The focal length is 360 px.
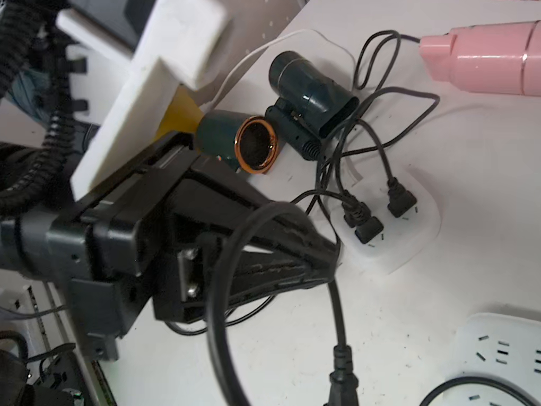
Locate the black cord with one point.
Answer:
(219, 303)

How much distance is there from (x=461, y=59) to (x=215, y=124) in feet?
1.09

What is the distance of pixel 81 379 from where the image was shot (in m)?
0.50

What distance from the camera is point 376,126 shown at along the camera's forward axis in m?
0.47

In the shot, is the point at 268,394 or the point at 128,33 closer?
the point at 128,33

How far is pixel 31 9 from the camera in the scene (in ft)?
0.47

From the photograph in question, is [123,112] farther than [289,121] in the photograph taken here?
No

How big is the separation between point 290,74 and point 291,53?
1.74 inches

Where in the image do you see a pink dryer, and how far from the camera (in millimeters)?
(505, 59), 345 millimeters

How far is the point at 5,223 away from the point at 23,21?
75 millimetres

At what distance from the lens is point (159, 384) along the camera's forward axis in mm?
437

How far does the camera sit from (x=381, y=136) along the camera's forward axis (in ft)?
1.49

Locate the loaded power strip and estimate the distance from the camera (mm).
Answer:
(407, 249), 328 mm

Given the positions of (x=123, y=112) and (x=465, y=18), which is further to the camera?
(x=465, y=18)

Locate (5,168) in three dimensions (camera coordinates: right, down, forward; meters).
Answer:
(-0.113, -0.013, 0.179)

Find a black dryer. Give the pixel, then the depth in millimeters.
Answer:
(308, 83), 498 millimeters

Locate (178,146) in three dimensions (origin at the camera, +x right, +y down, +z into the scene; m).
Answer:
(-0.043, -0.025, 0.191)

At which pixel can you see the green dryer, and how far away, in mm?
(224, 131), 521 mm

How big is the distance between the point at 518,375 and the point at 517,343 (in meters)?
0.02

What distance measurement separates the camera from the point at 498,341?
24.0 cm

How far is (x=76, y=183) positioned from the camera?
0.497ft

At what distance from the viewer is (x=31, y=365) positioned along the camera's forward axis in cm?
56.2
